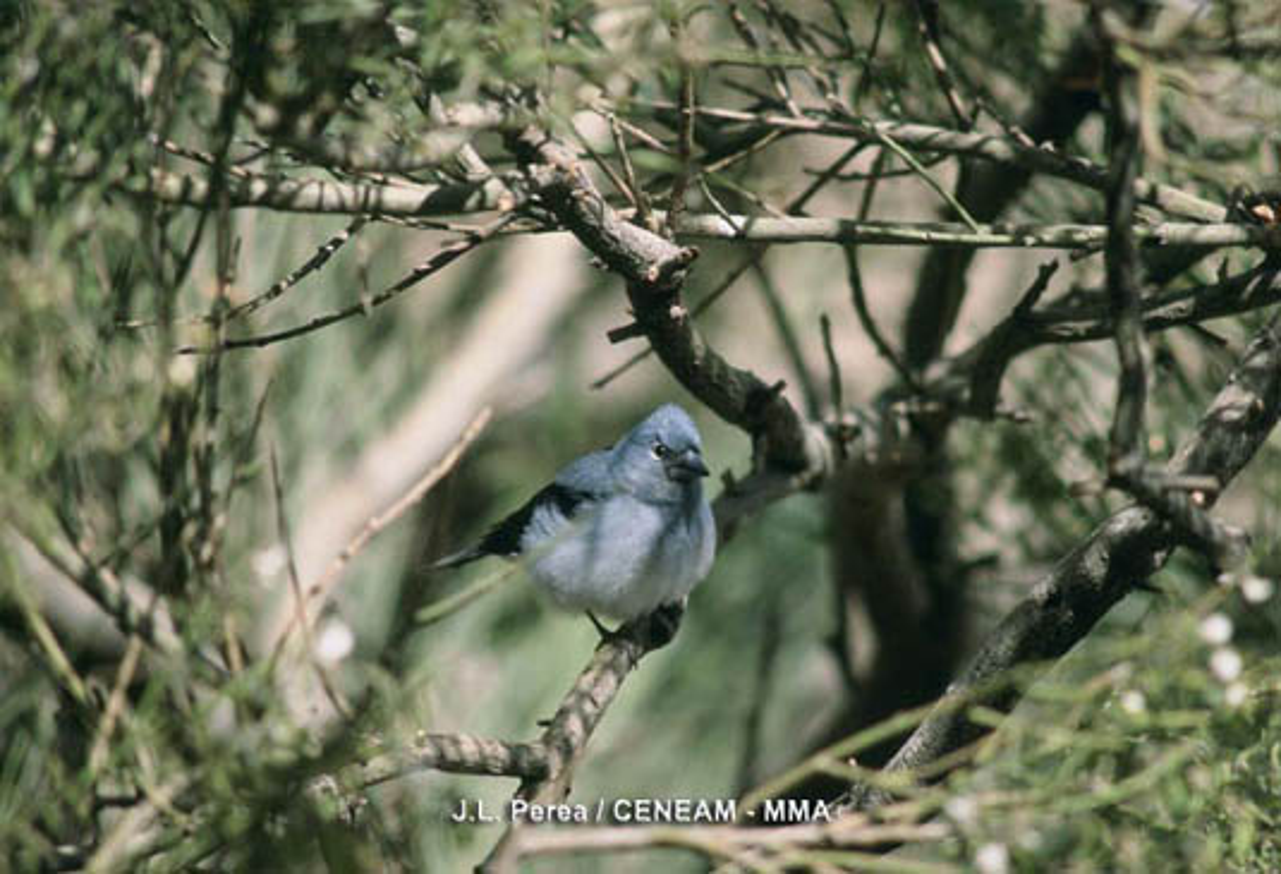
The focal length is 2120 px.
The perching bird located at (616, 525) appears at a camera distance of 46.9 in.
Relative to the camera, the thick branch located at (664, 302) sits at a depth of 36.3 in.
